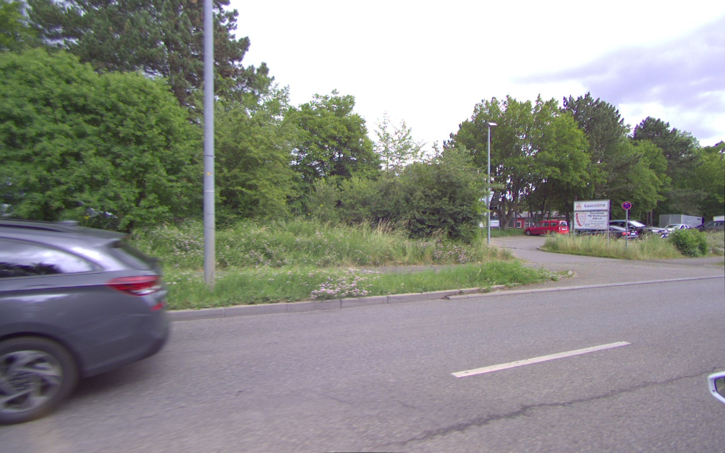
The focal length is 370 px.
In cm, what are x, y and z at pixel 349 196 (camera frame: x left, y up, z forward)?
(73, 139, 1675)

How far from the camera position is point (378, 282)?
7.87m

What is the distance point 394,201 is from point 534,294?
9.11 metres

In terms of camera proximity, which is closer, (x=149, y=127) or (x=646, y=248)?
(x=149, y=127)

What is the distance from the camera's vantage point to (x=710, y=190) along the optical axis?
178ft

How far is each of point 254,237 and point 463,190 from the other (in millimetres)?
8970

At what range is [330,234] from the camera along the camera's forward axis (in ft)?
44.5

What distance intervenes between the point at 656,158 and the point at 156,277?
63310 millimetres

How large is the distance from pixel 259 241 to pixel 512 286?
7469mm

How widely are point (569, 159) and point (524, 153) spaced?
14.2ft

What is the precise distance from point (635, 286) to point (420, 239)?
7.59 m

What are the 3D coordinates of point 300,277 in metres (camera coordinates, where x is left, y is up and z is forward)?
(1.28, -0.91, 7.33)

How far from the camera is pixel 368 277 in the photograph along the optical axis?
7898 mm

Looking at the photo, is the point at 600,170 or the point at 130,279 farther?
the point at 600,170

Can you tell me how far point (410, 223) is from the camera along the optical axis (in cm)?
1610

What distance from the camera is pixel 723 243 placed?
24.9 meters

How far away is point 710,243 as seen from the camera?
80.0 feet

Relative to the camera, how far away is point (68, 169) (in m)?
9.61

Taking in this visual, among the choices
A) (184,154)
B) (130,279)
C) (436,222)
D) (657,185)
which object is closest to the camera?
(130,279)

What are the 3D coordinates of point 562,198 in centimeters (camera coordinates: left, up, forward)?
(-2765, 416, 5200)

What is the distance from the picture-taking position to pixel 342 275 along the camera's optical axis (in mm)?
7446

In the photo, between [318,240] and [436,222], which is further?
[436,222]

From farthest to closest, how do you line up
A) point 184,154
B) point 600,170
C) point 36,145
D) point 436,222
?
point 600,170
point 436,222
point 184,154
point 36,145
